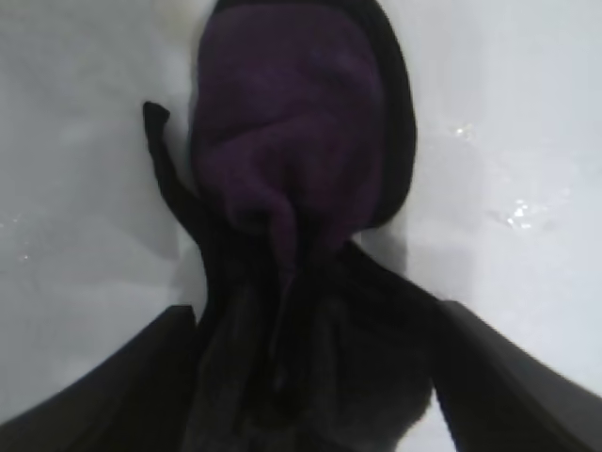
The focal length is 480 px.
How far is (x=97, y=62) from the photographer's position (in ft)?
0.49

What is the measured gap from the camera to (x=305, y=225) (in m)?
0.13

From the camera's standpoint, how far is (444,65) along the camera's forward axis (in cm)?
14.4

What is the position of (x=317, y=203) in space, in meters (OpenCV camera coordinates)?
(0.004, -0.003, 0.133)

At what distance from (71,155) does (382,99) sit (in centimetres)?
9.8

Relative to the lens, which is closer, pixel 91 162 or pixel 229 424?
pixel 229 424

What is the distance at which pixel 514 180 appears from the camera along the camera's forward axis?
146mm

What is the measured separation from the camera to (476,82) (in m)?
0.14

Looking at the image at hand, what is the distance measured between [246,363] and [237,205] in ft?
0.14

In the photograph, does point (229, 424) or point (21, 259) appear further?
point (21, 259)

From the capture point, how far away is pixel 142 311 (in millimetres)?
157

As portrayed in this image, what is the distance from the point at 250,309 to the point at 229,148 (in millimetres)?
44

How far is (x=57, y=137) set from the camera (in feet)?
0.50

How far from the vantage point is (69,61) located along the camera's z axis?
15.1 centimetres

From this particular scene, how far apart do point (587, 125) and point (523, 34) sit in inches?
1.29

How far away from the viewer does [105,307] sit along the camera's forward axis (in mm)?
158

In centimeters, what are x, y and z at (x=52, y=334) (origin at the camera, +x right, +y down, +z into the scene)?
(-8.3, 3.9, 16.0)

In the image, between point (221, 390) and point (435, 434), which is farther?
point (435, 434)

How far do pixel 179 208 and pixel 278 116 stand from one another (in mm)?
42

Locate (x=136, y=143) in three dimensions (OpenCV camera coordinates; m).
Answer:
(-0.052, -0.023, 0.152)
